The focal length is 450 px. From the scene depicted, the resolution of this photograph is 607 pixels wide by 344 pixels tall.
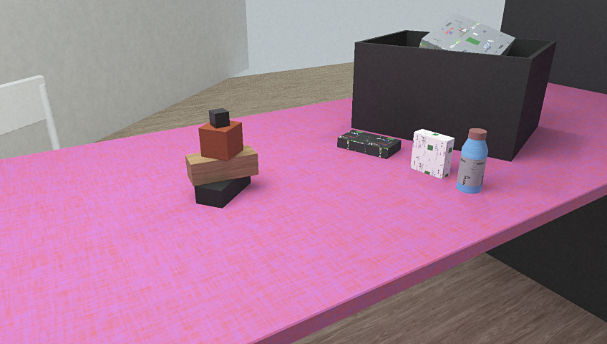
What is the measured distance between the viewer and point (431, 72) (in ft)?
3.30

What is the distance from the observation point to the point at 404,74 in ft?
3.44

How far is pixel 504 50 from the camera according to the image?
1055mm

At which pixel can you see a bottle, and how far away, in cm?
[472,162], 80.9 cm

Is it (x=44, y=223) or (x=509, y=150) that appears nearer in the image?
(x=44, y=223)

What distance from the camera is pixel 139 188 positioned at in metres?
0.86

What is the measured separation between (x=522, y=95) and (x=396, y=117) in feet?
0.94

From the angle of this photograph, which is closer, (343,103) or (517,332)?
(343,103)

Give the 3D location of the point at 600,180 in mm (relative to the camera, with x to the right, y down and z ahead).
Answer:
(588, 16, 885)

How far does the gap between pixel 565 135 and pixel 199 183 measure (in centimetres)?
91.7

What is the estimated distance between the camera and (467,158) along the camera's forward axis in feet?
2.66

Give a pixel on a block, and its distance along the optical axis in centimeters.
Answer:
(221,168), 79.6 centimeters

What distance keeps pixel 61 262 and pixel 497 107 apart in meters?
0.86

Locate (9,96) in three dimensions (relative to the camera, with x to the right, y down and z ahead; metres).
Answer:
(-1.005, -0.258, 1.527)

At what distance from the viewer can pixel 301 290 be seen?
583 millimetres

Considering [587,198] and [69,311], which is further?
[587,198]

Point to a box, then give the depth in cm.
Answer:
(369, 144), 100.2 cm

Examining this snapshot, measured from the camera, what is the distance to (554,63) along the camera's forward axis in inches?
63.68

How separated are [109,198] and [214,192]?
8.15 inches

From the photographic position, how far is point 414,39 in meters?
1.30
